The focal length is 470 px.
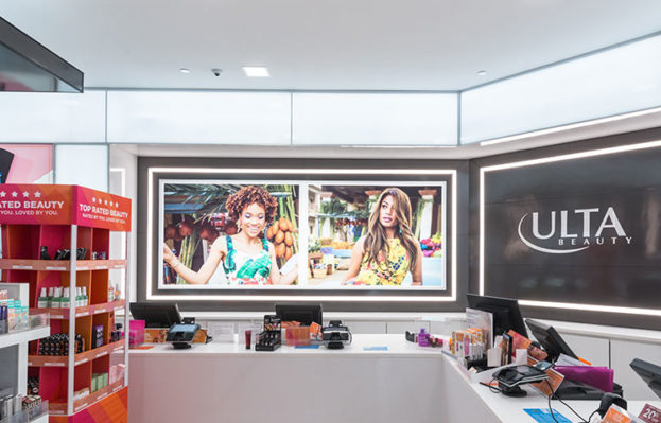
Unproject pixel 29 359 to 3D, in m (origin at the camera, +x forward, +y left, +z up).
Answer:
(2.81, 1.75, -0.88)

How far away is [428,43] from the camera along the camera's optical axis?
4230mm

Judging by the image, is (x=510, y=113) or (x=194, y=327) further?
(x=510, y=113)

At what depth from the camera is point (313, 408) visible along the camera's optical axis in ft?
11.8

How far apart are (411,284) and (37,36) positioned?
15.2ft

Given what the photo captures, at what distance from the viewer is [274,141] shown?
5.52 metres

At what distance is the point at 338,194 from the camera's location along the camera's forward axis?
6243 mm

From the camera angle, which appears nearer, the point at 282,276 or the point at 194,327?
the point at 194,327

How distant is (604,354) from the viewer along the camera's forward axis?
4373 millimetres

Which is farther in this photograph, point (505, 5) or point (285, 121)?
point (285, 121)

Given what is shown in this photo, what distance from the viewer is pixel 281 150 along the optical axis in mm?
5950

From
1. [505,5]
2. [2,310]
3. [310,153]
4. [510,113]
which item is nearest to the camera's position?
[2,310]

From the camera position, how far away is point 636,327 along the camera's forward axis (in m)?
4.61

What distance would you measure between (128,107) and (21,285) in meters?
3.66

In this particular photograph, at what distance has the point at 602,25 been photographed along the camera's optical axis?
12.5ft

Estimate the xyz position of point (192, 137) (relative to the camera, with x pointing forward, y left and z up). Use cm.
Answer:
(556, 154, 81)

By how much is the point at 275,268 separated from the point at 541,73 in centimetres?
381

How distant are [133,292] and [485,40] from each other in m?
5.00

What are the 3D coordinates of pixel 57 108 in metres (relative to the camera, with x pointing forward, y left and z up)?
(5.63, 3.02, 1.12)

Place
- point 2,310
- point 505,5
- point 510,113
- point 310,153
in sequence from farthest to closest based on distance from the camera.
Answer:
point 310,153 > point 510,113 > point 505,5 > point 2,310

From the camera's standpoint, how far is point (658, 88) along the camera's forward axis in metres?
3.88

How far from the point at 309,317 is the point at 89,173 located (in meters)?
3.25

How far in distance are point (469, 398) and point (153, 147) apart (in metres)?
4.66
